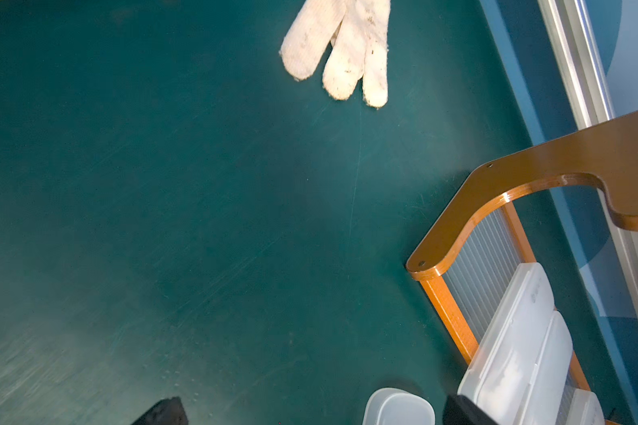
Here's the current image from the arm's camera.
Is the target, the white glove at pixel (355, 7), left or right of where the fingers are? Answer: The white glove lies to the gripper's right.
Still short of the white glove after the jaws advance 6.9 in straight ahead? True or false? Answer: true
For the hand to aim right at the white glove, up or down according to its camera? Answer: From the wrist cam's viewpoint, getting the tool on the white glove means going up.
